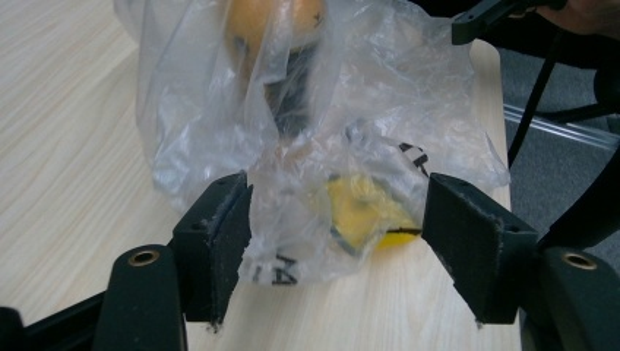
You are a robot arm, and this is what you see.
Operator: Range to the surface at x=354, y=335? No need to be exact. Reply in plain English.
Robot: Maybe 0.20 meters.
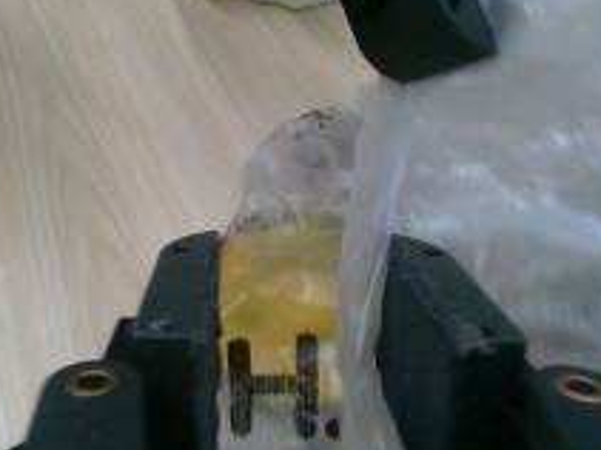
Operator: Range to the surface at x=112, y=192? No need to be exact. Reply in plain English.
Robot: Maybe 0.25 meters.
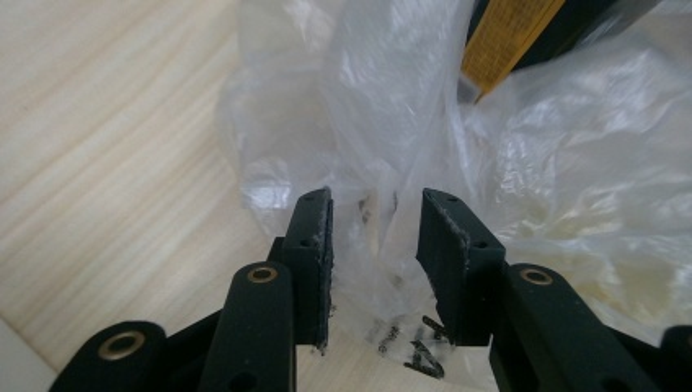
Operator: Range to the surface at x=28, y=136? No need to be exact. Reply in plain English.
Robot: Maybe 0.18 meters.
